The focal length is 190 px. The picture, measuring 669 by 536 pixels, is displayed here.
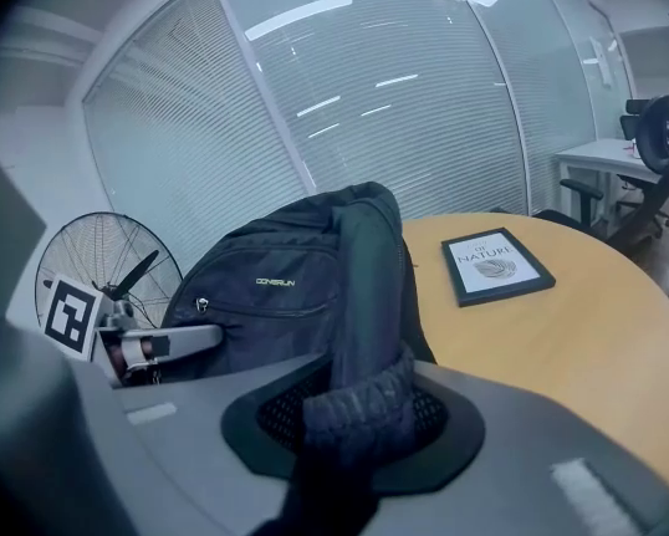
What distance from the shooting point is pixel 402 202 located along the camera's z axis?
30.10 inches

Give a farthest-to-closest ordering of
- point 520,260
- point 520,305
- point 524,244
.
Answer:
point 524,244, point 520,260, point 520,305

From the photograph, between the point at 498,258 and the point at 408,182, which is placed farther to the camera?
the point at 408,182

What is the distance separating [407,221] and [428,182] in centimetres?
27.5

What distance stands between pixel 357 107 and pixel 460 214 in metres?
0.567

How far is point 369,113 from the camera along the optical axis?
607mm

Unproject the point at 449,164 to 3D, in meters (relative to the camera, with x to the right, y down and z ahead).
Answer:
(0.504, -0.464, 0.681)

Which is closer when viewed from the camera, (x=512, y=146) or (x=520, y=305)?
(x=520, y=305)

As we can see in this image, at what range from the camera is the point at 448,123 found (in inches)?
23.67

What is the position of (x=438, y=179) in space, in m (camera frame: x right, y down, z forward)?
(0.456, -0.397, 0.714)

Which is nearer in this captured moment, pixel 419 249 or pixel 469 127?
pixel 419 249

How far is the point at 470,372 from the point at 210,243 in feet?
3.385

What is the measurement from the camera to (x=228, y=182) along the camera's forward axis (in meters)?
0.721

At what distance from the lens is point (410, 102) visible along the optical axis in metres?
0.575

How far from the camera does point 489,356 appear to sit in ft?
0.534

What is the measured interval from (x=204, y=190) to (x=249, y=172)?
0.766ft

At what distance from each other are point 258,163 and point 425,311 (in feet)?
2.615

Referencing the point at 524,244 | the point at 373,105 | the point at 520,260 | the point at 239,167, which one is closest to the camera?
the point at 520,260

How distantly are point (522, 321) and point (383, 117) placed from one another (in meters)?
0.808

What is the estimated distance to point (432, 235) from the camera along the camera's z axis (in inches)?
18.40

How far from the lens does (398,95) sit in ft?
1.853

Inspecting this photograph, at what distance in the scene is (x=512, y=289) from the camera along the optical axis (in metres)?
0.201

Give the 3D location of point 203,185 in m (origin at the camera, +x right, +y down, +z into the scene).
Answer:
(-0.590, -0.358, 0.720)
